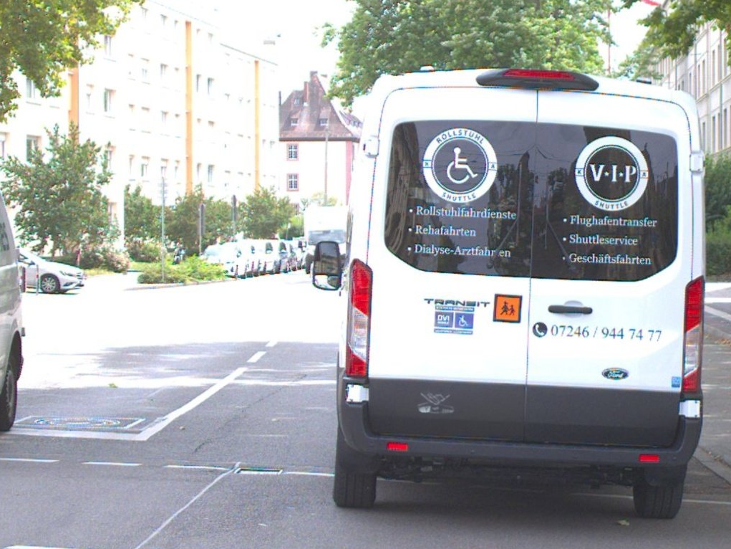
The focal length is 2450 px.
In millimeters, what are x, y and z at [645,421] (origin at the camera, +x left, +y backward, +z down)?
(-1442, -12623, 751)

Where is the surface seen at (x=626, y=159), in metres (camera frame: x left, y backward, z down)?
(-1.36, -12.75, -0.60)

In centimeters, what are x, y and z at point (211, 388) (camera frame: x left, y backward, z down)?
(163, -2593, 120)

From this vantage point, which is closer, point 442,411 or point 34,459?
point 442,411

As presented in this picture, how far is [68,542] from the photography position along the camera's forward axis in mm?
12247

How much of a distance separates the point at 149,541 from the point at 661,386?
273 cm

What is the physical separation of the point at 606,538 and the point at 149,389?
1277 centimetres

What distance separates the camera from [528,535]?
1329 cm

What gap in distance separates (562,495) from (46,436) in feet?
21.3

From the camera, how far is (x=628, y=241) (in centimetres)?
1266

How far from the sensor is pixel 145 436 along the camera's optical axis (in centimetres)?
1924

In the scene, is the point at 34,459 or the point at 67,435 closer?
the point at 34,459

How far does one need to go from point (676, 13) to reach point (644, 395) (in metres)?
29.3

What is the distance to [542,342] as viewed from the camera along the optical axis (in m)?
12.6

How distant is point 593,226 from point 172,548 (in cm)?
271

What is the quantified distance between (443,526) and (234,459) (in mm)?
4073

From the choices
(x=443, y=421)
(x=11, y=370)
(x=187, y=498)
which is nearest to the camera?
(x=443, y=421)

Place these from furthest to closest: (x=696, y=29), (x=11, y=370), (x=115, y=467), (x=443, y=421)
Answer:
(x=696, y=29) > (x=11, y=370) > (x=115, y=467) > (x=443, y=421)

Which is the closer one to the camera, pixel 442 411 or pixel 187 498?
pixel 442 411

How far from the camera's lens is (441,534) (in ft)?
42.7

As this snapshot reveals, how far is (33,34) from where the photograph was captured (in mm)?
56409

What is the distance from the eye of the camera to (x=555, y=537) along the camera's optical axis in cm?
1325

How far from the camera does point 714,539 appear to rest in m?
13.5
